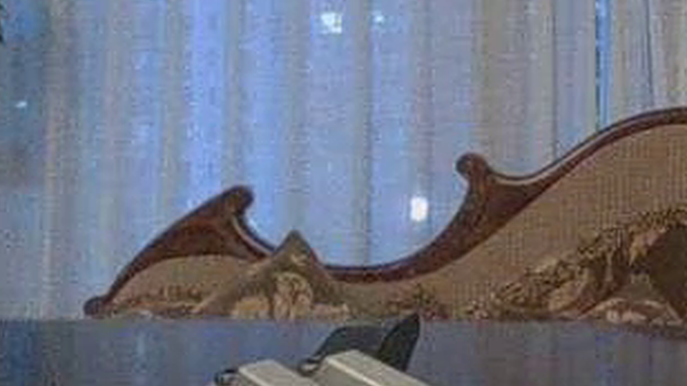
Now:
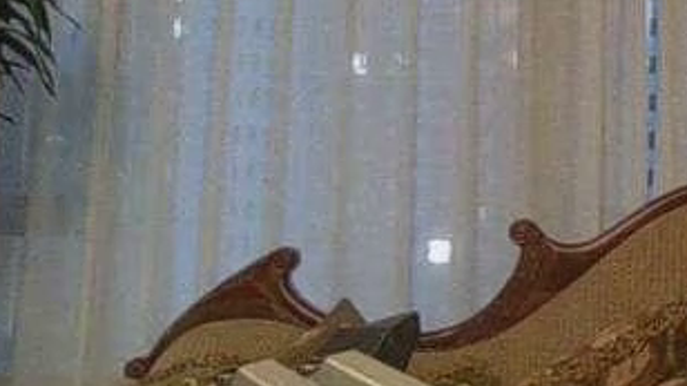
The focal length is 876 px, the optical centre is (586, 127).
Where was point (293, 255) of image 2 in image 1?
[246, 194]
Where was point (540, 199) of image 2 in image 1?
[488, 132]
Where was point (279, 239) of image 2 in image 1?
[233, 178]
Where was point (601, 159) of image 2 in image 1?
[553, 98]
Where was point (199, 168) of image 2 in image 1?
[156, 114]
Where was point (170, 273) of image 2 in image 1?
[131, 218]
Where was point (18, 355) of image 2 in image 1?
out of view
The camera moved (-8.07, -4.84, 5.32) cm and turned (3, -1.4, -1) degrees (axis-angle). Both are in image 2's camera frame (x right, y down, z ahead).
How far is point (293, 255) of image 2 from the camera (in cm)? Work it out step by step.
Same point in image 1: (246, 194)
Lens distortion: small
Corrected for the turn = (246, 194) rotated by (-3, 1.4, 1) degrees = (267, 234)
Shift in x = 267 - 293 = -26 px
Pixels from centre = 267 - 586 = -319 px
Depth = (focal length * move right - pixels from centre * move ahead) / shift = (876 * (-8.07) - (-319) * 5.32) / (-26) = (-7069.32 - (-1697.08)) / (-26) = -5372.24 / (-26) = 206.6 cm
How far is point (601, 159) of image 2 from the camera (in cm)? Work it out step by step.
Same point in image 1: (553, 98)
Lens distortion: small
Corrected for the turn = (553, 98) rotated by (-3, 1.4, 1) degrees = (575, 143)
Shift in x = 575 - 601 = -26 px
Pixels from centre = 575 - 586 = -11 px
Depth = (focal length * move right - pixels from centre * move ahead) / shift = (876 * (-8.07) - (-11) * 5.32) / (-26) = (-7069.32 - (-58.52)) / (-26) = -7010.8 / (-26) = 269.6 cm
